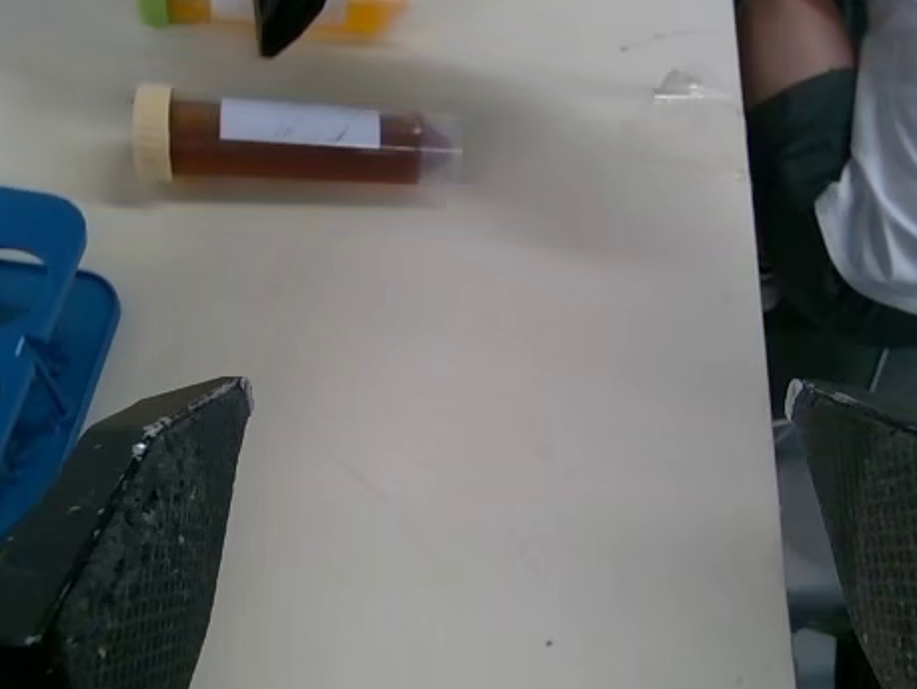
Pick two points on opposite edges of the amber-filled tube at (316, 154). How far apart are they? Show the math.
True size ~ 12.4 cm
Endpoints: (133, 134), (457, 170)
Size in pixels = sqrt((457 - 133)**2 + (170 - 134)**2) = 326 px
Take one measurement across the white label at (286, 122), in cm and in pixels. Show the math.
True size ~ 5.7 cm
Endpoints: (220, 118), (380, 129)
Size in pixels = sqrt((380 - 220)**2 + (129 - 118)**2) = 160 px
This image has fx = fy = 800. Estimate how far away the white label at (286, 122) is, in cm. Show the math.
Distance from the camera = focal length * true size / size in pixels = 800 * 5.7 / 160 = 28.5 cm
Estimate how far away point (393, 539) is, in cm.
23.5
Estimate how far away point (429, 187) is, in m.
0.317
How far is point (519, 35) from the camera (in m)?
0.380
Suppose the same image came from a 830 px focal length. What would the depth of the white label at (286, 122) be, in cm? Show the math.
Distance from the camera = focal length * true size / size in pixels = 830 * 5.7 / 160 = 29.6 cm
